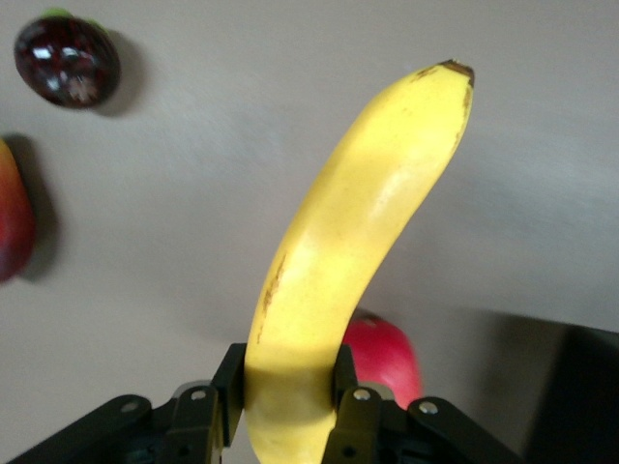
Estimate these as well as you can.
hey which is further back, the mango at (12, 227) or the banana at (358, 223)

the mango

Is the box at (590, 405) nearer to the camera than the spot at pixel (367, 144), or the other way round?

the spot at pixel (367, 144)

Find the depth of the dark fruit at (65, 59). (in inches)

about 9.4 in

